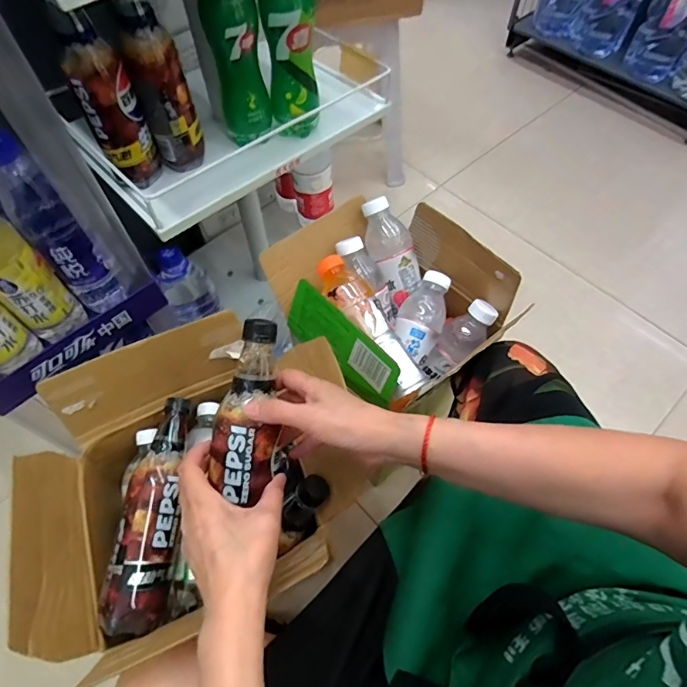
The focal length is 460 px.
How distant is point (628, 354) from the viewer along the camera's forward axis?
108.6 cm

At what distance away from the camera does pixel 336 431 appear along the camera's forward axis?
0.369 meters

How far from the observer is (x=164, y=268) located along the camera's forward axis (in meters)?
0.640

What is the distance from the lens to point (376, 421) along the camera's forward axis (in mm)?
368

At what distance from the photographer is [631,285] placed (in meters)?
1.116

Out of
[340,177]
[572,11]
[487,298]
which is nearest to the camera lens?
[487,298]

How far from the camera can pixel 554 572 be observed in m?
0.443

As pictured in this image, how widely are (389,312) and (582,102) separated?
4.934 feet

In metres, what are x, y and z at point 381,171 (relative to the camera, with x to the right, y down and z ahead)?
(0.115, -0.516, 1.380)

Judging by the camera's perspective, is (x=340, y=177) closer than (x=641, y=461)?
No

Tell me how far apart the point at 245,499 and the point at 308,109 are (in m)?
0.531

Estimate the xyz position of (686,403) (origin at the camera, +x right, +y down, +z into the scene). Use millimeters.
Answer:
(782, 136, 1047)

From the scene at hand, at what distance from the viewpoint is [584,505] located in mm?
329

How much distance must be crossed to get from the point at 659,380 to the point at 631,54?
1.255 metres

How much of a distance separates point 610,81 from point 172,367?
1.868 m

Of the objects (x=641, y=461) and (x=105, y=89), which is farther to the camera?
(x=105, y=89)

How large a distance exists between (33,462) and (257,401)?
9.85 inches

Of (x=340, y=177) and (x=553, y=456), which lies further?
(x=340, y=177)

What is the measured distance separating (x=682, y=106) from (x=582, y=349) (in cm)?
107.8

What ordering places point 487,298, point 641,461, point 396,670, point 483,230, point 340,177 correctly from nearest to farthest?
point 641,461 → point 396,670 → point 487,298 → point 483,230 → point 340,177

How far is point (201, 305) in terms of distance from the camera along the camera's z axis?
75.1 cm

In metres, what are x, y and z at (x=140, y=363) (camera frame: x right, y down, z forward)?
(-0.229, 0.022, 0.518)

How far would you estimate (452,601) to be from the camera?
1.505 ft
